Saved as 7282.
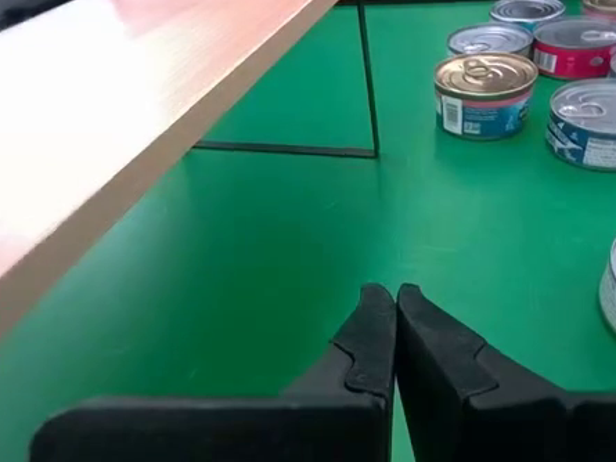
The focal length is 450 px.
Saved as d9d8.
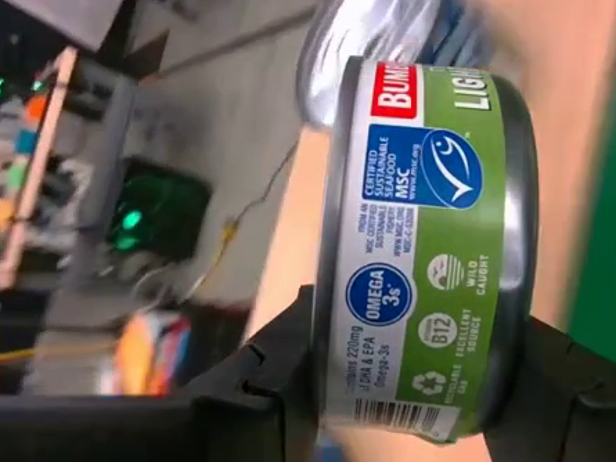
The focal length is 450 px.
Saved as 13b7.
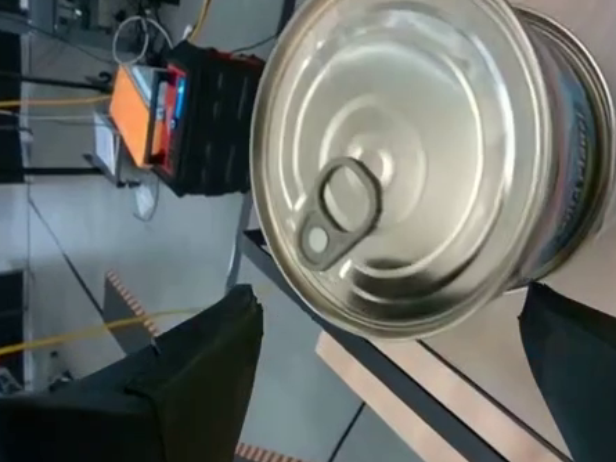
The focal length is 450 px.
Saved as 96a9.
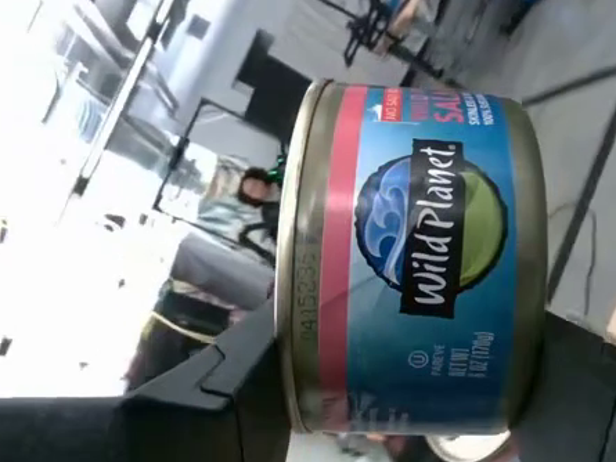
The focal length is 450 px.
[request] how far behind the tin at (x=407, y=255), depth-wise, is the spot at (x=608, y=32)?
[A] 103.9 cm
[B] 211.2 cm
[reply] B
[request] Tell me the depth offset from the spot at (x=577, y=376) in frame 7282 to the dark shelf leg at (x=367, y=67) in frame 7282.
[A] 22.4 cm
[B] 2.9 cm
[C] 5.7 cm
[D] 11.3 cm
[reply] D
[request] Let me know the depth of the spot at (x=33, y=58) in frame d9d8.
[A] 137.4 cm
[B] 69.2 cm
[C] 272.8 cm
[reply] C
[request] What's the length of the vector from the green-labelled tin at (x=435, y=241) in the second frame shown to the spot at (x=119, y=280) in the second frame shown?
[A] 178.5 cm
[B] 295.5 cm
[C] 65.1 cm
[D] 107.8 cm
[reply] B
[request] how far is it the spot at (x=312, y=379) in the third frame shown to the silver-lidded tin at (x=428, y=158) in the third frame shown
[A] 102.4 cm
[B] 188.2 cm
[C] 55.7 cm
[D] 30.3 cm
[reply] B
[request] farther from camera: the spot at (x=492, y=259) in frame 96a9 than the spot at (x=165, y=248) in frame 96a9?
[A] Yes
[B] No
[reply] B
